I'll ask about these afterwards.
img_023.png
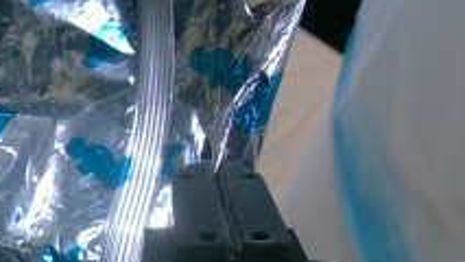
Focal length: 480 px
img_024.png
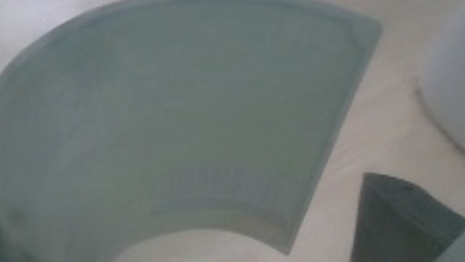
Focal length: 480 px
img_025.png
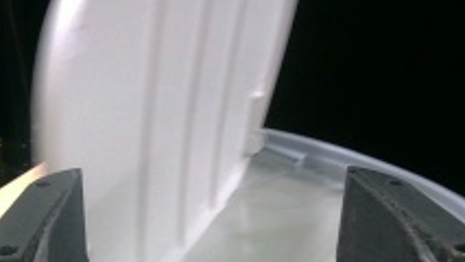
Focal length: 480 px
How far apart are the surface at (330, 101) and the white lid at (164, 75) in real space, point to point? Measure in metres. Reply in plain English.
I'd say 0.912m.
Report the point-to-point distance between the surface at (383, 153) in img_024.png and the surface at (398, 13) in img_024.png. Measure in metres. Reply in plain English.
Just about 0.136m.
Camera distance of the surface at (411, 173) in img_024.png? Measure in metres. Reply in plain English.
The depth is 0.224m.
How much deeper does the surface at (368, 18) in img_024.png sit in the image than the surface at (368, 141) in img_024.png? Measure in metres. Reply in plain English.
About 0.083m.
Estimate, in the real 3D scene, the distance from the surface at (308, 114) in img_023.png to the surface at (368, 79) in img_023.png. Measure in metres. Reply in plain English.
Close to 0.281m.
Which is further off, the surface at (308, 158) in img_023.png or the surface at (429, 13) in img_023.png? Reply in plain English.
The farther one is the surface at (308, 158) in img_023.png.
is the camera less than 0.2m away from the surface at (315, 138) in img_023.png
No.
